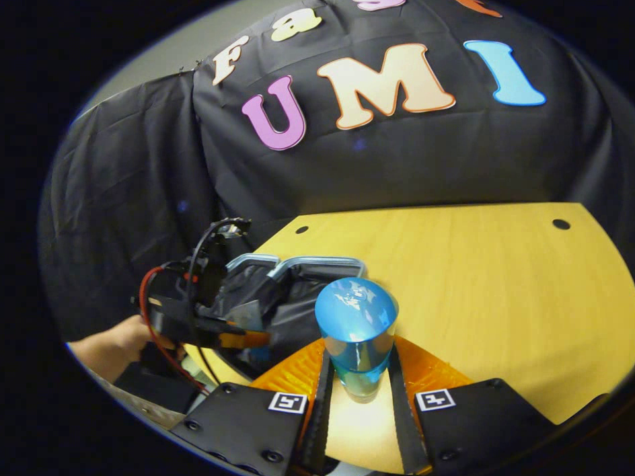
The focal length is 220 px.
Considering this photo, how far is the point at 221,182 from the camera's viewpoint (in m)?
1.03

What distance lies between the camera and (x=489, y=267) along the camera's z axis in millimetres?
343

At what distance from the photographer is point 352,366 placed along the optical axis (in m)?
0.09

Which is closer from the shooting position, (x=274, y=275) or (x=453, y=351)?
(x=453, y=351)

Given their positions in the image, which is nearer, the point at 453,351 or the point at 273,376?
the point at 273,376

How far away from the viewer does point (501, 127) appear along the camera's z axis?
37.9 centimetres

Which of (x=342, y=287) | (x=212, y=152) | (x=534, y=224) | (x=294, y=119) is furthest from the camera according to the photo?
(x=212, y=152)

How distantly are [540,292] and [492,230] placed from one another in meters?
0.26

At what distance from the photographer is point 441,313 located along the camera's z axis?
12.34 inches

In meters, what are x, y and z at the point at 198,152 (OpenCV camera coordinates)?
(-0.658, -0.500, 0.931)

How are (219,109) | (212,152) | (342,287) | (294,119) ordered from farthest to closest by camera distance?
1. (212,152)
2. (219,109)
3. (294,119)
4. (342,287)

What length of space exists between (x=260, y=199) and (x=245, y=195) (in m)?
0.10

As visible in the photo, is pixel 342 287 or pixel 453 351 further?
pixel 453 351

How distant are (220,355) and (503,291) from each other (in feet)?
1.83

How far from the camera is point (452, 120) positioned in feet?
1.51

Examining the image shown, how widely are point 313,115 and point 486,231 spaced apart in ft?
2.32

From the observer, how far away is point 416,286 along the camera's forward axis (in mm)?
396

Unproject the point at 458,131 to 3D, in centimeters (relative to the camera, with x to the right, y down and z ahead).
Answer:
(40.4, -37.8, 47.1)

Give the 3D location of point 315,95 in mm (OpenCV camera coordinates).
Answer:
(-40, -571, 606)

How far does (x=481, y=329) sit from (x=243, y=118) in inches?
44.32

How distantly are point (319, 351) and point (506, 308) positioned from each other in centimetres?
35.7

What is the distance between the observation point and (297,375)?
0.09 metres

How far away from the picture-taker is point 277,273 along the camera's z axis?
0.51 metres
